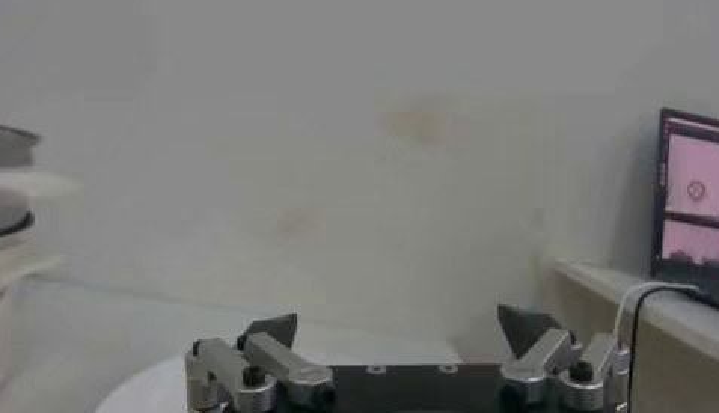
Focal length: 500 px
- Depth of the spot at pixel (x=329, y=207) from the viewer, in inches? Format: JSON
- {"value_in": 28.9}
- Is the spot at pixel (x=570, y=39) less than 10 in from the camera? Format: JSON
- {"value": false}
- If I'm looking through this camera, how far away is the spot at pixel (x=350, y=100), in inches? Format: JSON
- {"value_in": 28.3}
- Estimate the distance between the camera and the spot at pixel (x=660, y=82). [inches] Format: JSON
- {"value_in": 29.6}
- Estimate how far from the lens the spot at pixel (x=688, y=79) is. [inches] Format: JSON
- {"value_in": 29.7}
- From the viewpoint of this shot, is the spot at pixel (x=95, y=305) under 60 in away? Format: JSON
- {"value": true}
